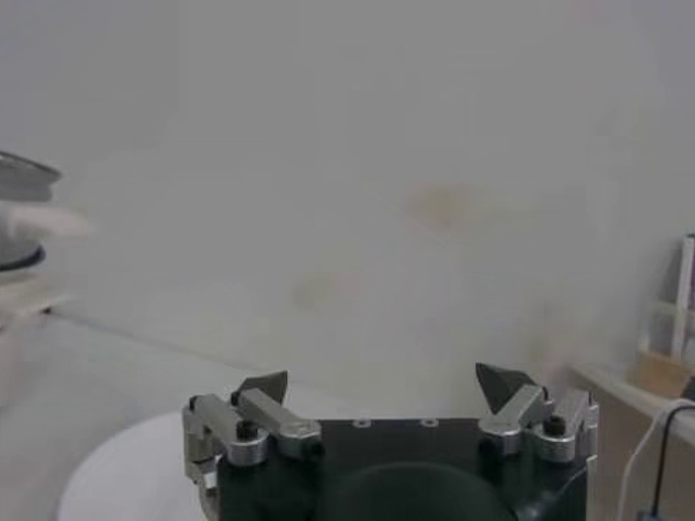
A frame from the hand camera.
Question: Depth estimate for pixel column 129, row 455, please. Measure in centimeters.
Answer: 39.1

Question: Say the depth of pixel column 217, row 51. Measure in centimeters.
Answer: 66.6

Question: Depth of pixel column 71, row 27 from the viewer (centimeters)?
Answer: 66.0

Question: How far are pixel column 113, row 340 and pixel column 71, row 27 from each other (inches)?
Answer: 17.2

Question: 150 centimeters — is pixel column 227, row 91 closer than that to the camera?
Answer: Yep

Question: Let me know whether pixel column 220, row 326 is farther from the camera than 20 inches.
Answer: Yep

